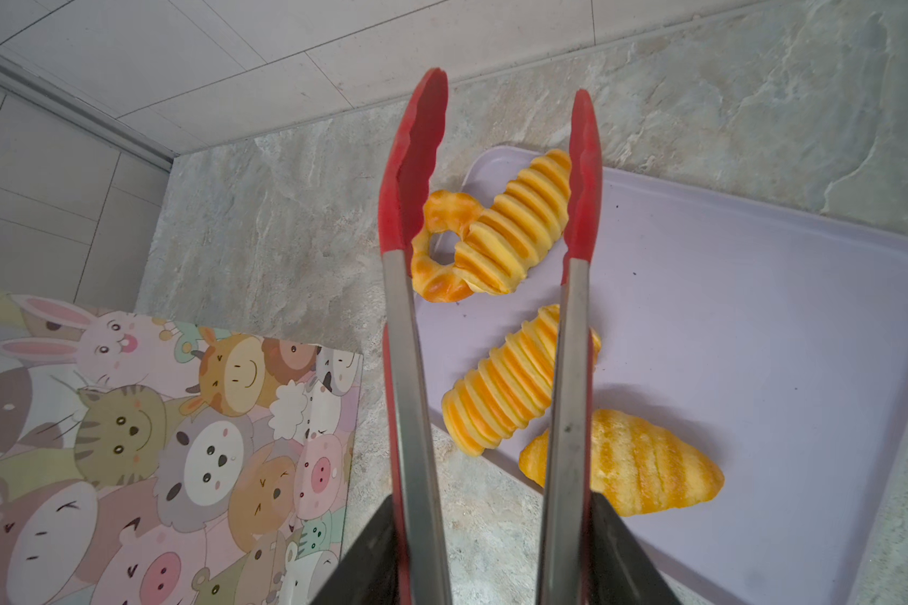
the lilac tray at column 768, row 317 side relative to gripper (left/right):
Right
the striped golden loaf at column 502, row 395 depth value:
29 centimetres
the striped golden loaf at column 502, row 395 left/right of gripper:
Right
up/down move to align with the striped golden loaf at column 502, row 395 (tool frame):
10 centimetres down
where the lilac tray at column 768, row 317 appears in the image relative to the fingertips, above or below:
Above
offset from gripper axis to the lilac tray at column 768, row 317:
21 centimetres right, then 4 centimetres down
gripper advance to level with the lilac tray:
18 centimetres
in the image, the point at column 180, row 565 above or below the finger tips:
Below
